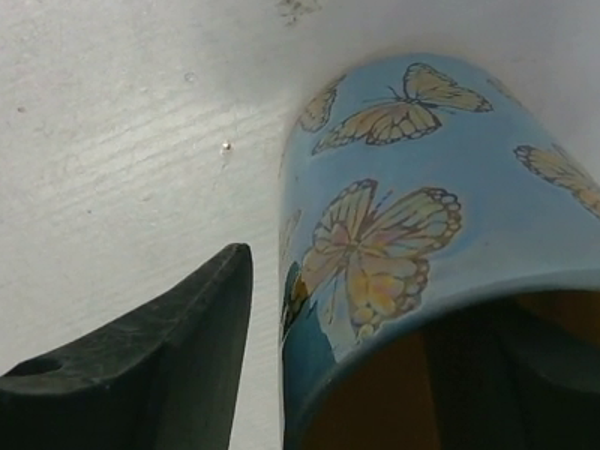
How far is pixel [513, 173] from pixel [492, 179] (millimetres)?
6 mm.
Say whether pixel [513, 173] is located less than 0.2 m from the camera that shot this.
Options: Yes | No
Yes
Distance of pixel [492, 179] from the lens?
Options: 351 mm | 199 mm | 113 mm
113 mm
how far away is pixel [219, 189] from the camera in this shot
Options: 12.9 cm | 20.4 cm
20.4 cm
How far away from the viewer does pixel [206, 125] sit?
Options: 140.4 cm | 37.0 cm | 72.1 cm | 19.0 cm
19.0 cm
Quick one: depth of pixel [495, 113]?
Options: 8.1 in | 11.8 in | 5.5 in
5.5 in
